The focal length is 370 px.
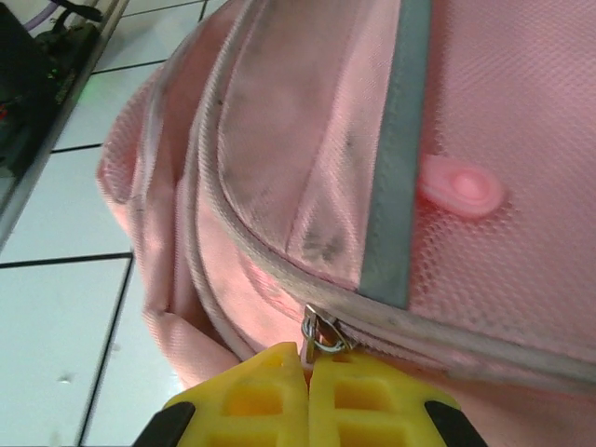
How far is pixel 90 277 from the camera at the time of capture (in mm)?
214

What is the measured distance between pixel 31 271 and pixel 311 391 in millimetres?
231

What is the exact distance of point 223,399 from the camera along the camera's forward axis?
6.6 cm

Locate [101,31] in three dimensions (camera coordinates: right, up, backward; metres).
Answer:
(-0.206, 0.206, -0.383)

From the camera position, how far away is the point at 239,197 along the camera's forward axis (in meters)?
0.09

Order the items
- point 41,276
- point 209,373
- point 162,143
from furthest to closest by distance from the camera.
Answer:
1. point 41,276
2. point 162,143
3. point 209,373

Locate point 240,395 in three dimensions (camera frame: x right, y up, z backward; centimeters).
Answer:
(-1.1, -3.2, -7.0)

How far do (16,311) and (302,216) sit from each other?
209mm

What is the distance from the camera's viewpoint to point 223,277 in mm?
108

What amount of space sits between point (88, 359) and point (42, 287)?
0.06 meters

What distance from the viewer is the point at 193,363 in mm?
113

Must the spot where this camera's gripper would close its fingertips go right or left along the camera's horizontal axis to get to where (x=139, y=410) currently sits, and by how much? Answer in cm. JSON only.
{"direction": "left", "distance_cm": 7.5}

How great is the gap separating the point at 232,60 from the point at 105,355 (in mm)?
158

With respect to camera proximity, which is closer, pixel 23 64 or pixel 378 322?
pixel 378 322

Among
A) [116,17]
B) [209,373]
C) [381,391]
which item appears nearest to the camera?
[381,391]

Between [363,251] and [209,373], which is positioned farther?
[209,373]

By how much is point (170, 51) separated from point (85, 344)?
26.5cm

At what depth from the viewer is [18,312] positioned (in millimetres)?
210

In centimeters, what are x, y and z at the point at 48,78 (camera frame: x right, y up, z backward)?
(-21.3, 12.7, -31.2)

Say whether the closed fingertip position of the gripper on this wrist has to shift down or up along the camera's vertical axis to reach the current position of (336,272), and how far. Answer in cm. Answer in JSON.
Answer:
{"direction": "up", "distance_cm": 2.4}

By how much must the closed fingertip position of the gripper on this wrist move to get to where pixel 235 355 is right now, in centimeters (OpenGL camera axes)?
(-2.2, -0.6, -2.3)

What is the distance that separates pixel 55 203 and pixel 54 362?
0.12 meters

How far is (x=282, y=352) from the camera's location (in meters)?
0.08

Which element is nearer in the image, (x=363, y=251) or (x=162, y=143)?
(x=363, y=251)

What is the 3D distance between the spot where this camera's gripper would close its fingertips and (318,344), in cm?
1.5

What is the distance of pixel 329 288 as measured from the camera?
0.259 ft

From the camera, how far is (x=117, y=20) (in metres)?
0.39
